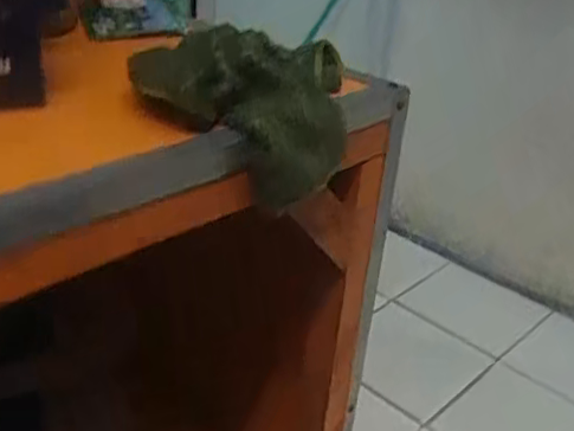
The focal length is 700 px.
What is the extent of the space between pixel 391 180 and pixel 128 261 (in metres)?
0.27

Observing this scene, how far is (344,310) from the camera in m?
0.66

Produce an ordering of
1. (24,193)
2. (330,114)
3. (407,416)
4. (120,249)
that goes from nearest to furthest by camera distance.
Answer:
(24,193) → (120,249) → (330,114) → (407,416)

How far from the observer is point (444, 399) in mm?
1442

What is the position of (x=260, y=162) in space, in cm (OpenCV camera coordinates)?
(-1.7, -3.5, 46.6)

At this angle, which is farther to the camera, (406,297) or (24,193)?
(406,297)

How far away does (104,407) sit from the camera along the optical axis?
852 mm

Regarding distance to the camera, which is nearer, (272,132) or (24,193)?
(24,193)

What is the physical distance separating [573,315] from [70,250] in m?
1.43

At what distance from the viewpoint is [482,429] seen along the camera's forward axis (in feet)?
4.86

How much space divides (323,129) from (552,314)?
122.1cm

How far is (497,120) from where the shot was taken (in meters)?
1.46

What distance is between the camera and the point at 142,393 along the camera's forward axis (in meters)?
0.89

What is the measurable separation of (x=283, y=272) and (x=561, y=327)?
4.072 feet

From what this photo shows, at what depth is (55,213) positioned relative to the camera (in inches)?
14.59

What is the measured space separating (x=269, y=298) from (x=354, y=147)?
0.445ft

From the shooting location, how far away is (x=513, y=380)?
4.993ft

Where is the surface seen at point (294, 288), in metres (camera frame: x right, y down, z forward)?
(0.005, 0.056, 0.540)

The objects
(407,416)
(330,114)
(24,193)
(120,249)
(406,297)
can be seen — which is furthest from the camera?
(406,297)

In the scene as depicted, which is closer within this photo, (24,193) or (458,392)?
(24,193)

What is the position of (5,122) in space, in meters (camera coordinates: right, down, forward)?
(-0.198, -0.065, 0.483)

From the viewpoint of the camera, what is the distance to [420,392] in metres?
1.42

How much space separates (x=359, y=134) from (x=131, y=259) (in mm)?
220
